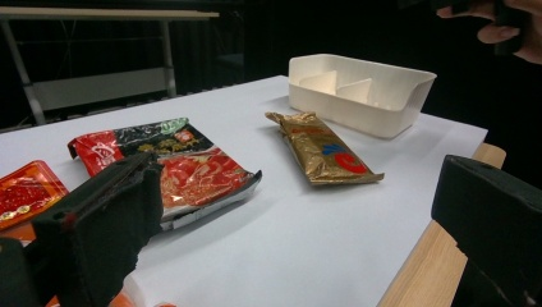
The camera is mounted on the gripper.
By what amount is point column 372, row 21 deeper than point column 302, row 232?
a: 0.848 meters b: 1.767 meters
a

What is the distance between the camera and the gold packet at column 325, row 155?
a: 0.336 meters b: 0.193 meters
a

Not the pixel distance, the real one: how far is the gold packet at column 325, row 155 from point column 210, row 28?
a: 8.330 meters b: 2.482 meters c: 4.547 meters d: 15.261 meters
b

